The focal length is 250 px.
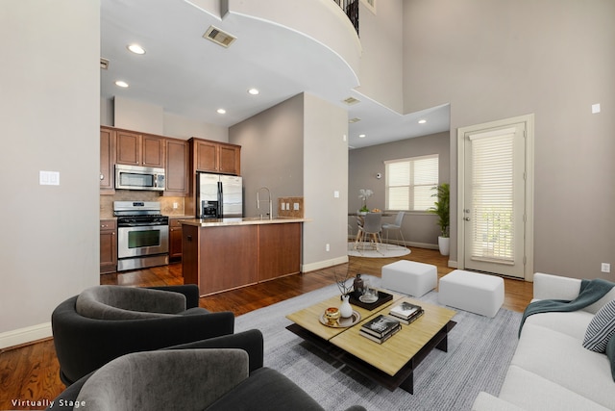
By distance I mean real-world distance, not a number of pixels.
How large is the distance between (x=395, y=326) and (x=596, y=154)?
12.5 feet

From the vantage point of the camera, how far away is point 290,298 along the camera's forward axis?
120 inches

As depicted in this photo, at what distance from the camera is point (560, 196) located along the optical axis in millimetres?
3523

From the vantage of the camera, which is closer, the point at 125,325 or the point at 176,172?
the point at 125,325

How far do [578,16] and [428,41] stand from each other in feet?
6.71

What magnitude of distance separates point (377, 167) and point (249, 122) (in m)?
4.11

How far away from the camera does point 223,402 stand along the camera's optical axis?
0.87 meters

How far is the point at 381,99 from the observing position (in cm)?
468

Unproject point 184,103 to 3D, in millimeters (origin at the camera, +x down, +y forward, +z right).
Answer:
(-1913, 4754, -2319)

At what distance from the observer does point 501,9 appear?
401 cm

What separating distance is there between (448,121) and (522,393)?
5679 mm

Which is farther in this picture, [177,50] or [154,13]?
[177,50]

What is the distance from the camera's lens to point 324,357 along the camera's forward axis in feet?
6.11

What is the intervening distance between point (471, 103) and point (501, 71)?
0.56 meters

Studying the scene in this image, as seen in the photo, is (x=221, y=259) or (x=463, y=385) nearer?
(x=463, y=385)

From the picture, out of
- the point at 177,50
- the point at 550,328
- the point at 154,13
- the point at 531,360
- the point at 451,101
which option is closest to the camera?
the point at 531,360

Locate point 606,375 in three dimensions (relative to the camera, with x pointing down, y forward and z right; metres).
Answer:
(0.75, 1.12, 1.32)

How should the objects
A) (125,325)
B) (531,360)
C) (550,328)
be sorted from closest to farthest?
(125,325), (531,360), (550,328)

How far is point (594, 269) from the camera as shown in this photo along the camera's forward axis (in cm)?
329

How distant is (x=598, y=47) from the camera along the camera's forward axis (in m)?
3.25

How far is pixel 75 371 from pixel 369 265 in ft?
14.1

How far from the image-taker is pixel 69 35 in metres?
2.17

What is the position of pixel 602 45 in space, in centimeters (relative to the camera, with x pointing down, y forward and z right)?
(-203, 323, 376)
